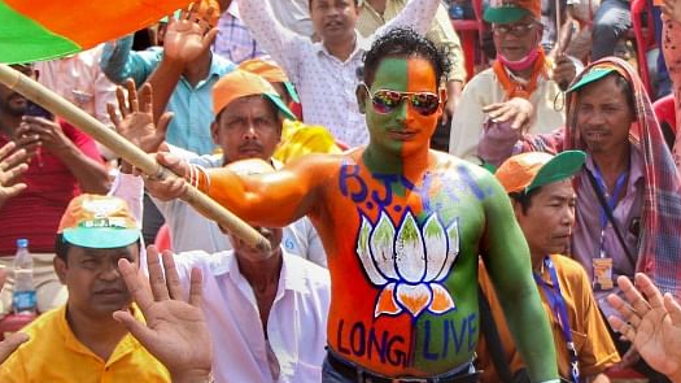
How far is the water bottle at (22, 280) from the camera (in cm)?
694.5
